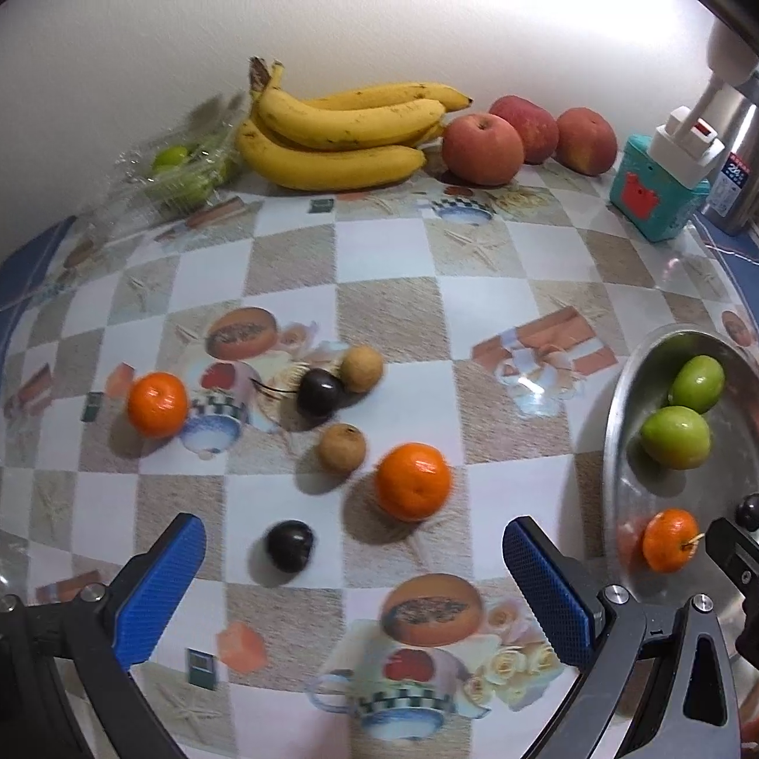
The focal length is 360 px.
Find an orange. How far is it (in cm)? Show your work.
Location: (414, 475)
Endpoints: (384, 510), (441, 453)
Apparent span = √((441 − 384)² + (510 − 453)²) = 81 px
Physical span ≈ 3.7 cm
Depth = focal length × physical span ÷ apparent span = 360 × 3.7 ÷ 81 = 16.4 cm
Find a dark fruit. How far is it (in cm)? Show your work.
Location: (291, 539)
Endpoints: (266, 539), (311, 552)
Apparent span = √((311 − 266)² + (552 − 539)²) = 47 px
Physical span ≈ 2.2 cm
Depth = focal length × physical span ÷ apparent span = 360 × 2.2 ÷ 47 = 16.9 cm
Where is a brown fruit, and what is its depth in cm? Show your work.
Location: (343, 446)
Endpoints: (331, 471), (353, 427)
Apparent span = √((353 − 331)² + (471 − 427)²) = 49 px
Physical span ≈ 2.4 cm
Depth = focal length × physical span ÷ apparent span = 360 × 2.4 ÷ 49 = 17.6 cm
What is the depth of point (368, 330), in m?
0.216
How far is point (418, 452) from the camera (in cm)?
16.0
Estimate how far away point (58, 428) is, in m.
0.225
